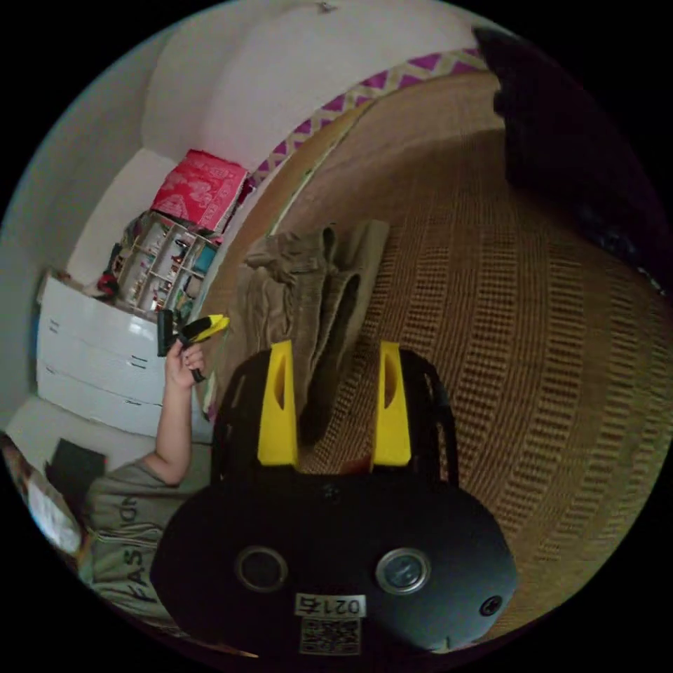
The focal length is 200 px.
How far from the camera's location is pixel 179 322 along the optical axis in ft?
7.589

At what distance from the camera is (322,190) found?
1.718ft

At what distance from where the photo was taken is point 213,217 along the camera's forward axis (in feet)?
6.848

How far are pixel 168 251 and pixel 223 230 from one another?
3.170 feet

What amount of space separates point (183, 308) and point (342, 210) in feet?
9.477

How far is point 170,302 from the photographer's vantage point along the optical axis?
239.8cm

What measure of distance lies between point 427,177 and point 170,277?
343.7 cm

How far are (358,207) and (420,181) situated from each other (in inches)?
5.56

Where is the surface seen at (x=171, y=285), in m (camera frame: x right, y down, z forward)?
(-2.519, -0.855, 2.302)

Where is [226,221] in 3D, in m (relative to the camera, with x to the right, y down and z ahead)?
(-1.573, -1.710, 2.250)

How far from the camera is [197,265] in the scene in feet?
8.072

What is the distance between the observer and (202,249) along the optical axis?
2417 mm

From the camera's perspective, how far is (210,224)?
2105 millimetres

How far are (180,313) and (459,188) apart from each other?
10.516ft

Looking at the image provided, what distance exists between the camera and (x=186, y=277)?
8.071 ft

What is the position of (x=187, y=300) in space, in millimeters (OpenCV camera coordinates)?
(-2267, -629, 2452)

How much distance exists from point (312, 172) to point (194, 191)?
8.421 ft

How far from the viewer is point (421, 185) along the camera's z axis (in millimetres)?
260
